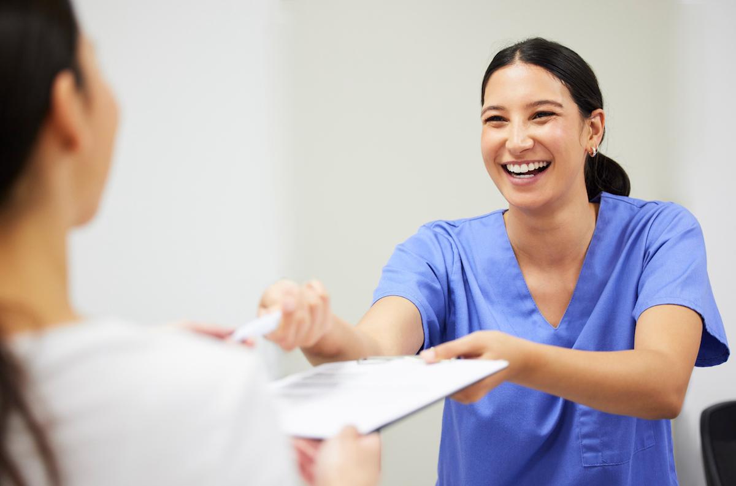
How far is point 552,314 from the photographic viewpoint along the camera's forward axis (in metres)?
1.14

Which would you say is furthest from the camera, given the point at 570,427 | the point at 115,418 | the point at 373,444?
the point at 570,427

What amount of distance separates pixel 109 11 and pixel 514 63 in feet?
3.77

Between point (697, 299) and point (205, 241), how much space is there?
4.06 ft

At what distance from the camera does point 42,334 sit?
380mm

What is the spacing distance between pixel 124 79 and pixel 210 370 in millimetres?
1542

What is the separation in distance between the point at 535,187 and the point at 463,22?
0.93 m

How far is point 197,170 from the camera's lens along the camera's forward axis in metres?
1.78

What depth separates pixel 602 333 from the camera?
1.09 metres

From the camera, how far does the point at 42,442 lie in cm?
35

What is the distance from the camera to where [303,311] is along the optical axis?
0.77m

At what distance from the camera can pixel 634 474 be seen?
1.07m

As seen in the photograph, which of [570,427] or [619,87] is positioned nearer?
[570,427]

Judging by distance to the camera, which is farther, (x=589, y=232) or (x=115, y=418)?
(x=589, y=232)

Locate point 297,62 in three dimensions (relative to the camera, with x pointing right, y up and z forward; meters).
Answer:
(-0.19, 0.49, 1.80)

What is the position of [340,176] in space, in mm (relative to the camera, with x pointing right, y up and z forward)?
(-78, 187, 1841)

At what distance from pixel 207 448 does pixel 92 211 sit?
194mm

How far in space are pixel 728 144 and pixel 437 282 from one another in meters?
1.26

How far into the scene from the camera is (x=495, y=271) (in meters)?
1.18

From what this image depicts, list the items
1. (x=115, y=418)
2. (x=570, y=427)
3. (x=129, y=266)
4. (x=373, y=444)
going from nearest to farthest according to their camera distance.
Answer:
1. (x=115, y=418)
2. (x=373, y=444)
3. (x=570, y=427)
4. (x=129, y=266)

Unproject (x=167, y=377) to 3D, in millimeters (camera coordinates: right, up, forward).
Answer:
(-116, -77, 379)

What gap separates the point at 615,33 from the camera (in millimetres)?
1961

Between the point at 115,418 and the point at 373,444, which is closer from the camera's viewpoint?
the point at 115,418
